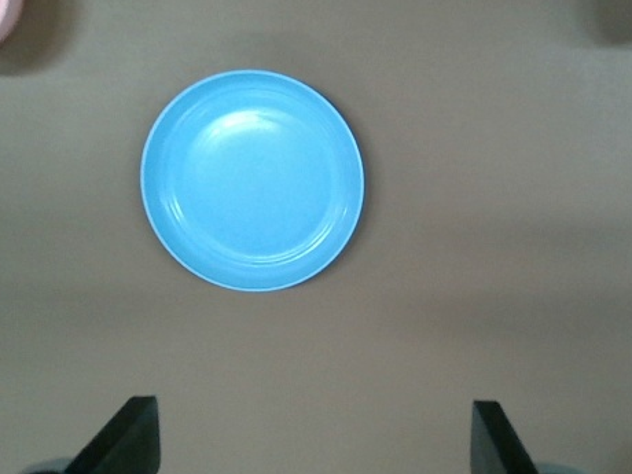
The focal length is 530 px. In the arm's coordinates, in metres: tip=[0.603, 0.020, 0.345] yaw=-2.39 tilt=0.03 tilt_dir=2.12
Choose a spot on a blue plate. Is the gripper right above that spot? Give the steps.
Blue plate: pixel (252, 169)
Going straight down, the gripper lands at: (342, 231)
Gap right in the image ≈ -0.082 m
Gap up in the image ≈ 0.056 m
Image right, in the arm's axes = (cos(yaw), sin(yaw)) = (cos(-2.39), sin(-2.39)) = (-0.731, -0.683)
Image up, in the arm's axes = (-sin(yaw), cos(yaw)) = (0.683, -0.731)
Move = gap right * image right + gap up * image up = -0.082 * (-0.731, -0.683) + 0.056 * (0.683, -0.731) = (0.098, 0.015) m
New position = tip + move = (0.603, 0.020) + (0.098, 0.015) = (0.701, 0.035) m
Length of the move = sqrt(0.098^2 + 0.015^2) = 0.099 m
Lined up (within 0.02 m)? 0.099 >= 0.02, so no
